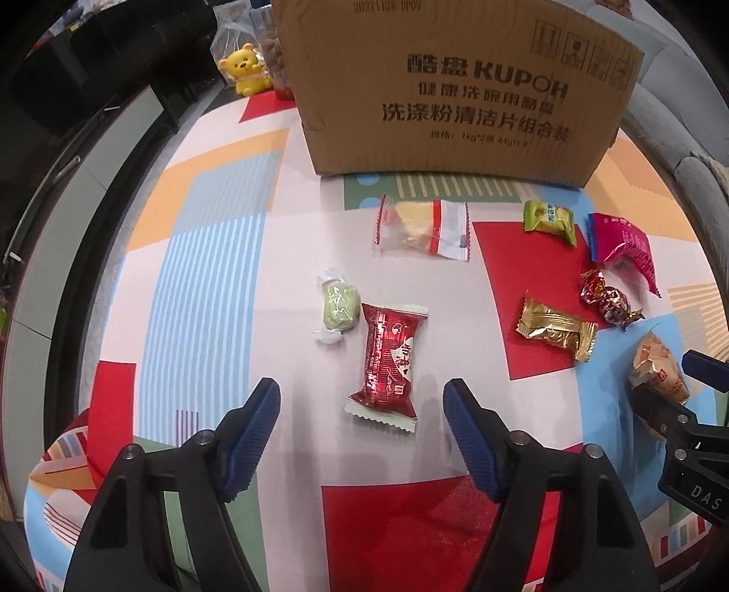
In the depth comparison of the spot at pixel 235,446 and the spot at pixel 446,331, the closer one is the spot at pixel 235,446.
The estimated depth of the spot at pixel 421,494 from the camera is 11.7 cm.
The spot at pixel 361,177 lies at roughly 19.7 cm from the camera.
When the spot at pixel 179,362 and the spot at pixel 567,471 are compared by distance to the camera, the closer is the spot at pixel 567,471.
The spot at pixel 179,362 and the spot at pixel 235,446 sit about 12.2 cm from each other.
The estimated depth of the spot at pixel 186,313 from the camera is 17.0 cm.
